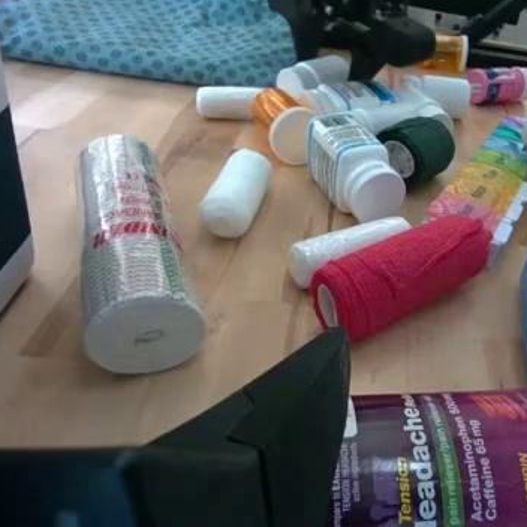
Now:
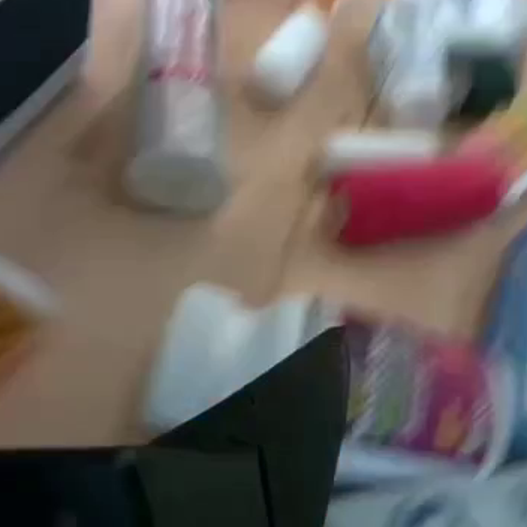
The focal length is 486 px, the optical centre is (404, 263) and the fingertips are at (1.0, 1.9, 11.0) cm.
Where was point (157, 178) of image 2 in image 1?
[122, 338]
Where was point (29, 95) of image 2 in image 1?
out of view
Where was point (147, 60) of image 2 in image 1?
[89, 232]
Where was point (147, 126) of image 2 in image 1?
[99, 287]
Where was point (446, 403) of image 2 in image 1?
[512, 464]
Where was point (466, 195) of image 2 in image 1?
[451, 250]
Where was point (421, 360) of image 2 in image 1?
[460, 422]
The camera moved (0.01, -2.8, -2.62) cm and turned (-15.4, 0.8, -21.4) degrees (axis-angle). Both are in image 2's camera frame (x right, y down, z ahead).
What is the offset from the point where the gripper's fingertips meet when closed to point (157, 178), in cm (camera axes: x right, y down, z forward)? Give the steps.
Match in image 1: (122, 338)
Lens distortion: small
With the camera's turn undone = (122, 338) rotated by (15.4, -0.8, 21.4) degrees = (122, 96)
Parallax in y = 96 - 178 = -82 px
Pixels from centre = 96 - 263 = -167 px
Depth = (focal length · move down - pixels from centre · move ahead) / parallax = (486 · (-2.8) - (-167) · (-2.62)) / (-82) = (-1360.8 - 437.54) / (-82) = -1798.34 / (-82) = 21.9 cm
Right of the camera = (x - centre x) · depth / focal length = (157 - 404) · 21.9 / 486 = -11.1 cm
Down from the camera = (y - centre y) · depth / focal length = (178 - 263) · 21.9 / 486 = -3.8 cm
From the fingertips = (right, down, depth) - fingertips = (-11.1, -3.8, 21.9) - (1.0, 1.9, 11.0) = (-12.1, -5.7, 10.9) cm
Between the fingers? no
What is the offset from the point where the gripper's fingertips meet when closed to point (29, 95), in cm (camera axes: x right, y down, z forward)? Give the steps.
Match in image 1: out of view, so can't triangulate
Depth by eye ≈ 21.3 cm
Right of the camera ≈ -16.7 cm
Down from the camera ≈ -7.5 cm
From the fingertips = (right, down, depth) - fingertips = (-16.7, -7.5, 21.3) - (1.0, 1.9, 11.0) = (-17.7, -9.4, 10.3) cm
Between the fingers? no
